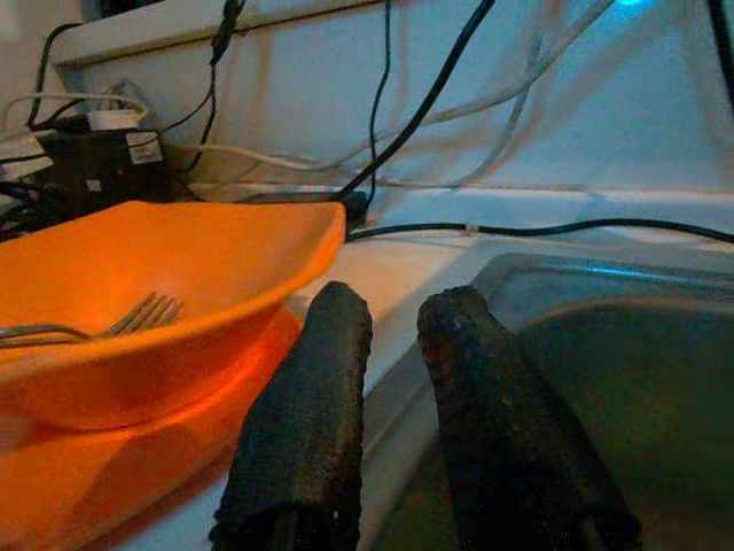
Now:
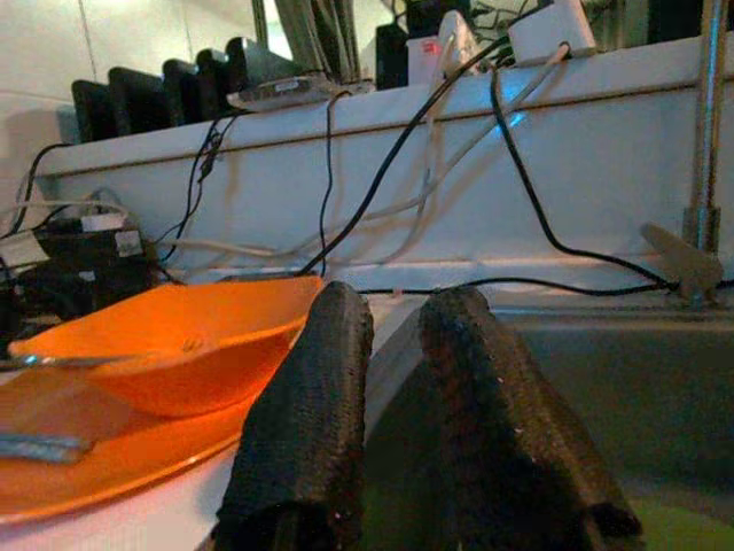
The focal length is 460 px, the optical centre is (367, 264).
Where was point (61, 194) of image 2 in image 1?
[84, 87]
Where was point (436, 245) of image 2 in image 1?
[534, 165]
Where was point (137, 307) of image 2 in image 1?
[91, 235]
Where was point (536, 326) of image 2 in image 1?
[691, 304]
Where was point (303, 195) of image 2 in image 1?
[351, 88]
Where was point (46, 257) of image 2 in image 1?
[50, 161]
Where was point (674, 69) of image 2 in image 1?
out of view
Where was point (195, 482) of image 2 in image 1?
out of view
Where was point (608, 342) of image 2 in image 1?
out of view
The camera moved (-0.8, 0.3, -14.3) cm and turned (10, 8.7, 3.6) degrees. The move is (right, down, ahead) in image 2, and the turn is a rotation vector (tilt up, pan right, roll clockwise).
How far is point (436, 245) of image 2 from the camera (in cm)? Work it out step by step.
In image 1: (534, 165)
Lens distortion: small
Corrected for the turn = (534, 165) rotated by (-10, -8.7, -3.6) degrees = (452, 242)
Parallax in x = 452 - 436 = 16 px
Pixels from centre = 452 - 367 = 85 px
Depth = (focal length × move right - pixels from centre × move ahead) / parallax = (460 × (-0.8) - 85 × (-14.3)) / 16 = (-368 - (-1215.5)) / 16 = 847.5 / 16 = 53.0 cm
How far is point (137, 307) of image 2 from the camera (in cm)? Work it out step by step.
In image 1: (91, 235)
Lens distortion: small
Corrected for the turn = (91, 235) rotated by (-10, -8.7, -3.6) degrees = (-16, 339)
Parallax in x = -16 - 137 = -153 px
Pixels from centre = -16 - 367 = -383 px
Depth = (focal length × move right - pixels from centre × move ahead) / parallax = (460 × (-0.8) - (-383) × (-14.3)) / (-153) = (-368 - 5476.9) / (-153) = -5844.9 / (-153) = 38.2 cm
